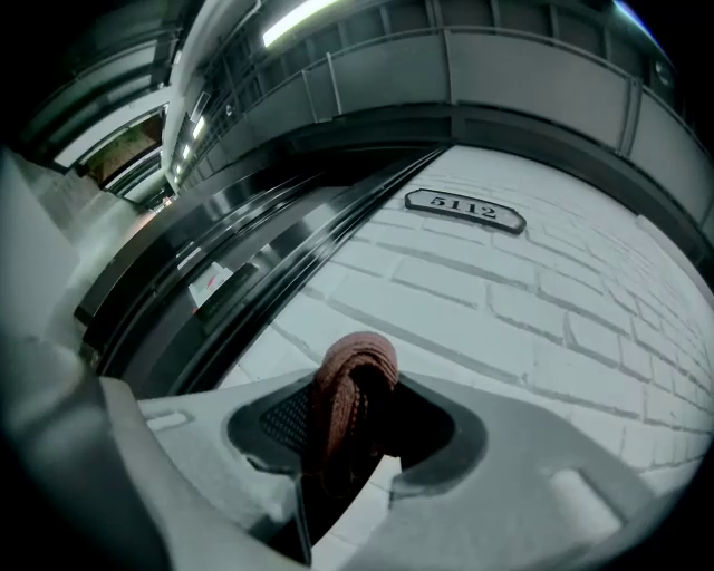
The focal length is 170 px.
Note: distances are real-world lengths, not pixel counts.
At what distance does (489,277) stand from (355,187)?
34.6cm

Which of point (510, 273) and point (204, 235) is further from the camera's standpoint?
point (204, 235)

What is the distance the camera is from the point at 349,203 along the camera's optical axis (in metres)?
0.314

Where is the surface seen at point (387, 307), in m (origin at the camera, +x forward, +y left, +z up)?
(0.199, -0.035, -0.027)

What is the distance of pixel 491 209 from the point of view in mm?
299

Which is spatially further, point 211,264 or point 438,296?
point 211,264

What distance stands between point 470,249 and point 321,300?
0.242 meters

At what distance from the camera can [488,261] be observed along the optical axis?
0.217 m

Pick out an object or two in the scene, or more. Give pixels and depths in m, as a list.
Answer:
- number plate (464, 209): 0.309 m
- cloth (351, 392): 0.080 m

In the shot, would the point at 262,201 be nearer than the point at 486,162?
No

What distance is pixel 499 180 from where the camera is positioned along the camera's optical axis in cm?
45.4

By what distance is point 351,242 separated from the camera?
11.55 inches

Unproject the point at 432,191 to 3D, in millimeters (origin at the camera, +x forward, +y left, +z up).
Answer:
(381, -190, 240)

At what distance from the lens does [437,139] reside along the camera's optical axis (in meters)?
1.243

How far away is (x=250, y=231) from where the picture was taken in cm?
90.8

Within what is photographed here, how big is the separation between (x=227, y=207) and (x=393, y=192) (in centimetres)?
197.7

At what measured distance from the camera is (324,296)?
0.739 ft

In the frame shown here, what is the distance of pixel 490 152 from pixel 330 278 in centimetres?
158.9
